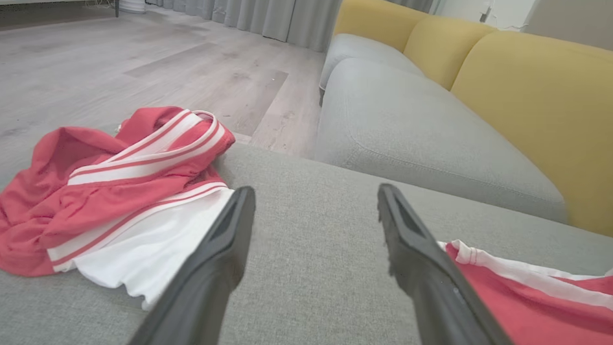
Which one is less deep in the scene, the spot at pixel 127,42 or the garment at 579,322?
The garment at 579,322
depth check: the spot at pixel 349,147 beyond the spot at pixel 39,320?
Yes
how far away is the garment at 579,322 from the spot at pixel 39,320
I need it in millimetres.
Around 405 millimetres
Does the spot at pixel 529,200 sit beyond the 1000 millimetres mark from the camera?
No
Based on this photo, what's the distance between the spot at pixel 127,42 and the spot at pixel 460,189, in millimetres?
Around 2203 millimetres
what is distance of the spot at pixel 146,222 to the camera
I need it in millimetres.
Around 256 millimetres
